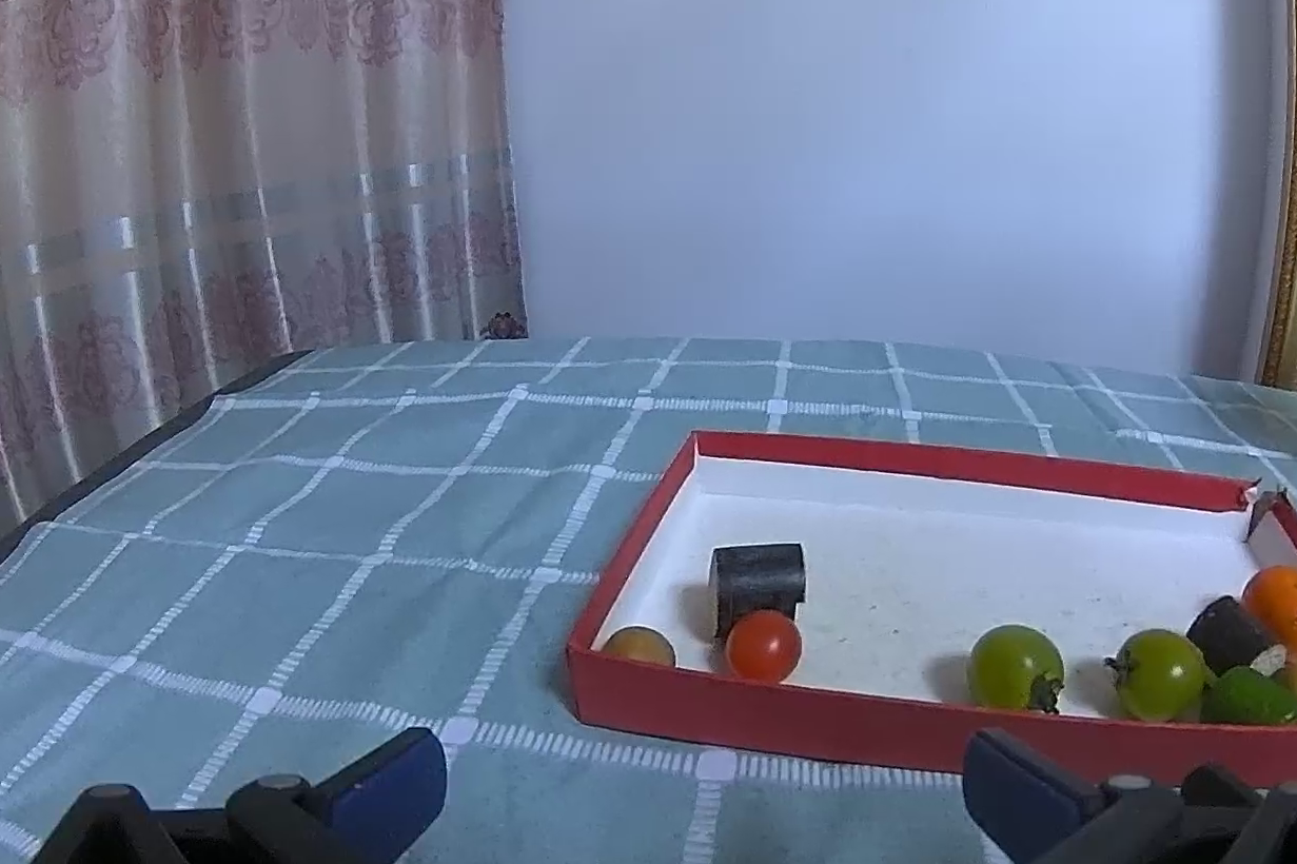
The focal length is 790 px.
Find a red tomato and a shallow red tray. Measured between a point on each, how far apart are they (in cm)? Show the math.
Red tomato: pixel (763, 644), depth ≈ 26.8 cm
Shallow red tray: pixel (831, 732), depth ≈ 23.7 cm
Gap across the image ≈ 3.1 cm
Depth gap = 26.8 − 23.7 = 3.1 cm
Straight-line distance = √(gap across the image² + depth gap²) = √(3.1² + 3.1²) = 4.4 cm
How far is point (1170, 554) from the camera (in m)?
0.347
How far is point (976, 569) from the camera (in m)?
0.342
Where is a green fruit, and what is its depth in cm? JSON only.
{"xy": [1249, 695], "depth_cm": 21.8}
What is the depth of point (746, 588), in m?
0.282
